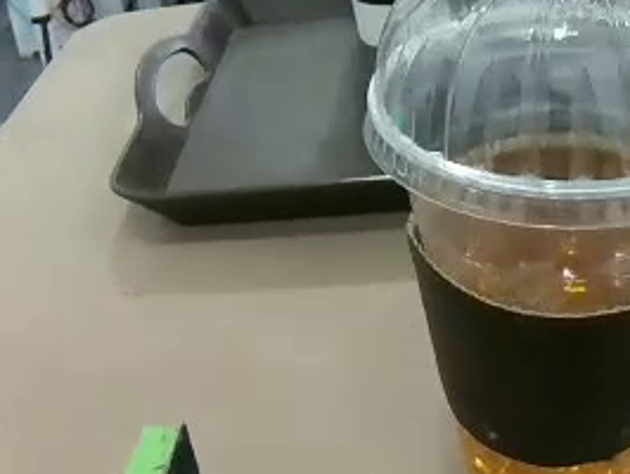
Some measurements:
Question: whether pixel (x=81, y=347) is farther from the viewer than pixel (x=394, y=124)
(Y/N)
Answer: Y

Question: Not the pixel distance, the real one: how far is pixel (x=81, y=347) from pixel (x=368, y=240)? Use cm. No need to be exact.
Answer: About 14 centimetres apart.

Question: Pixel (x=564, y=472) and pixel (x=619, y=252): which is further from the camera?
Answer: Pixel (x=564, y=472), it's more distant.

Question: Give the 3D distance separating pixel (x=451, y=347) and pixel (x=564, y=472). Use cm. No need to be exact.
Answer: approx 5 centimetres

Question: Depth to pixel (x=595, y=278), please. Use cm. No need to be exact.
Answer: I'd estimate 17 centimetres.

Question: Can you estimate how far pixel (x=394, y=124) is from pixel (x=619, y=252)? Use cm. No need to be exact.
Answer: Approximately 5 centimetres.

